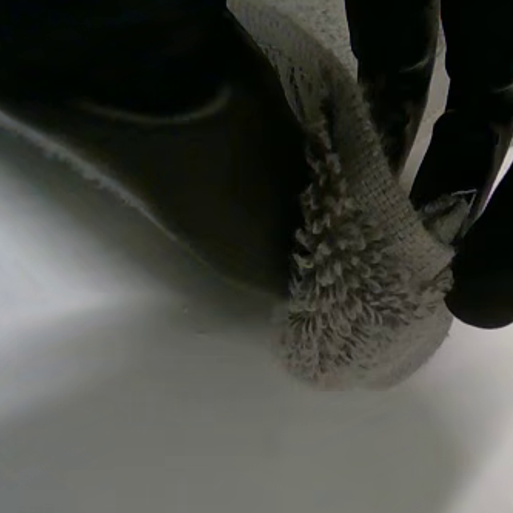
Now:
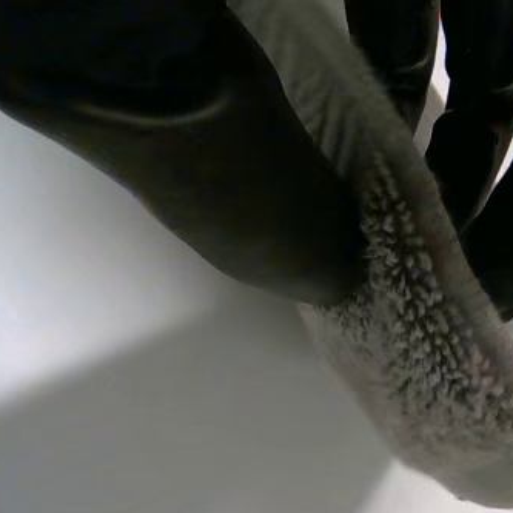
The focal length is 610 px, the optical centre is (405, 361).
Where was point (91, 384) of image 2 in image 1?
[112, 465]
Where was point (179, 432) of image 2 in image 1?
out of view
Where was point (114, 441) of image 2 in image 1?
out of view
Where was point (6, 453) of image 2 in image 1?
out of view
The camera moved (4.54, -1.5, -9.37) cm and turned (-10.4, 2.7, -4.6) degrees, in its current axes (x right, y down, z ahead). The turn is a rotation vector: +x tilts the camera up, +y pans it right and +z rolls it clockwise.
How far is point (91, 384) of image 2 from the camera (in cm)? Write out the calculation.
Match in image 1: (112, 465)
Lens distortion: small
Without the rotation = (112, 465) rotated by (10.4, -2.7, 4.6) degrees = (76, 329)
Parallax in y = 329 - 384 = -55 px
Pixels from centre = 329 - 361 = -32 px
Depth = (focal length * move down - pixels from centre * move ahead) / parallax = (610 * (-1.5) - (-32) * (-9.37)) / (-55) = (-915 - 299.84) / (-55) = -1214.84 / (-55) = 22.1 cm
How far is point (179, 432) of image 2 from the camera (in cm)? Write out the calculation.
Match in image 1: out of view, so can't triangulate
Estimated depth: about 23.7 cm
